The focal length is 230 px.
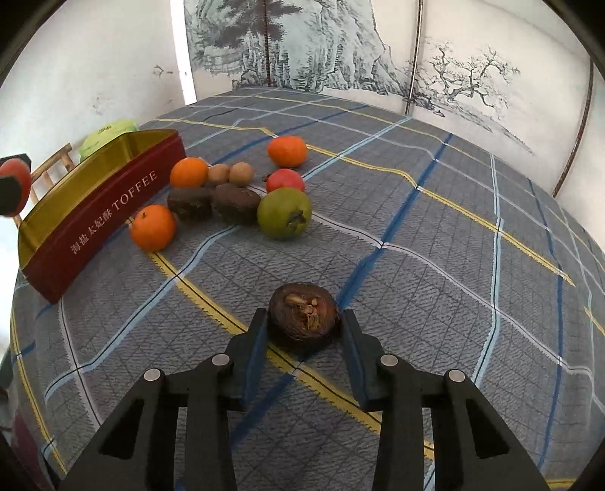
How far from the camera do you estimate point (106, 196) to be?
15.6 centimetres

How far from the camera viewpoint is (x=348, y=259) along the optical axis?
15.5cm

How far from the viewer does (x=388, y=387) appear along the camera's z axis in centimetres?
6.5

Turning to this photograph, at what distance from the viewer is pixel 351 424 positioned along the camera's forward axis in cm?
9.0

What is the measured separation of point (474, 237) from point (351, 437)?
194mm

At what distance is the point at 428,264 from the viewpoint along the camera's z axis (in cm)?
15.3

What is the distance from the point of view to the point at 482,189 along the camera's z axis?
23.7 cm

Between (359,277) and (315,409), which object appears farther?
(359,277)

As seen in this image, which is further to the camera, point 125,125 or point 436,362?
point 125,125

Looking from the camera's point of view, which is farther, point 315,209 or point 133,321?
point 315,209

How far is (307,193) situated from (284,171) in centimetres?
3.2

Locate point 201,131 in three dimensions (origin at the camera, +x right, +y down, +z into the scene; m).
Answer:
(-0.176, -0.215, 0.336)

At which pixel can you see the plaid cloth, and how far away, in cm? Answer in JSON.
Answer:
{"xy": [454, 264], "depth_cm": 15.3}

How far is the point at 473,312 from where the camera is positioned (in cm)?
12.6

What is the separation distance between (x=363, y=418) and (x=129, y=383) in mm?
132

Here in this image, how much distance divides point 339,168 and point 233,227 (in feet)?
0.436

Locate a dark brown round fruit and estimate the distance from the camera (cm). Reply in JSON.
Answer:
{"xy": [303, 317], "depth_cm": 10.4}

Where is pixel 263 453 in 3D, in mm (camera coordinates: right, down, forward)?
(-18, 95, 80)

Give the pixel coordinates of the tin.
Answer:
(98,212)

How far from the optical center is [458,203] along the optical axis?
0.680 ft
